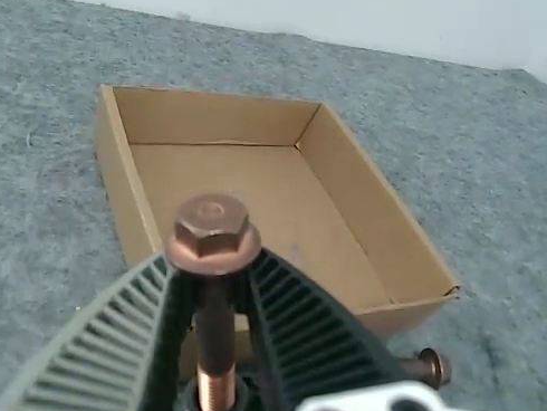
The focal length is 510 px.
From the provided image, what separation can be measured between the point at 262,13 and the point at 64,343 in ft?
1.584

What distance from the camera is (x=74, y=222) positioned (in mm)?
247

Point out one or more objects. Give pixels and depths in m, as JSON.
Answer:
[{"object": "bolt", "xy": [213, 236], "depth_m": 0.105}]

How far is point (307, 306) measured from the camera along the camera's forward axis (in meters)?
0.099

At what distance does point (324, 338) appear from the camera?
0.301ft

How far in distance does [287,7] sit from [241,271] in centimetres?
46.7

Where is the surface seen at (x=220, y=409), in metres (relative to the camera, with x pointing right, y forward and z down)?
(-0.015, 0.149, 0.059)

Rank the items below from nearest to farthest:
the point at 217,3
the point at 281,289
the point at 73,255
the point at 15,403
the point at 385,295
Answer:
1. the point at 15,403
2. the point at 281,289
3. the point at 73,255
4. the point at 385,295
5. the point at 217,3

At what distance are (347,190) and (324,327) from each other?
265mm

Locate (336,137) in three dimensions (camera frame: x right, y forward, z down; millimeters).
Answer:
(45, 360, -48)

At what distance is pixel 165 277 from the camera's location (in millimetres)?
107

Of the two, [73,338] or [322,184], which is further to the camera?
[322,184]

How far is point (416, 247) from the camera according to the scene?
0.308 metres

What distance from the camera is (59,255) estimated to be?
0.233 m

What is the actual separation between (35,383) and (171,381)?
2.6 centimetres

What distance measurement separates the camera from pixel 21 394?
7.7 cm

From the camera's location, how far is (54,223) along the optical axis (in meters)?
0.242

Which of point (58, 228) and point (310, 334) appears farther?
point (58, 228)
